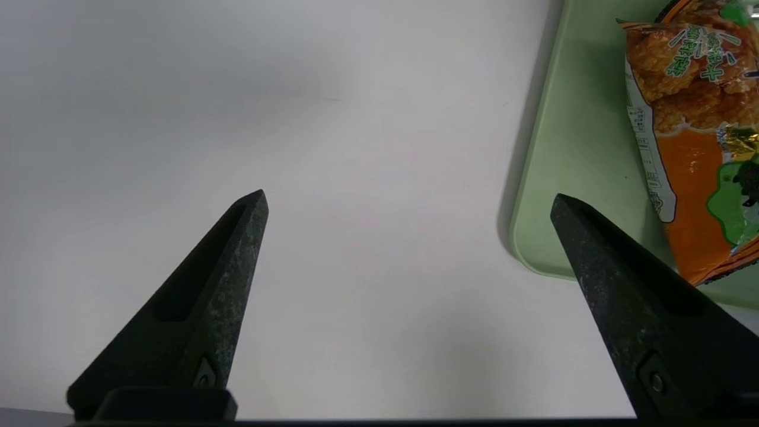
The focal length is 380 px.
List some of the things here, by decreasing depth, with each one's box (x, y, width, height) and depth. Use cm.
- green plastic tray: [510, 0, 249, 309]; 29.0 cm
- orange snack bag: [621, 0, 138, 285]; 23.0 cm

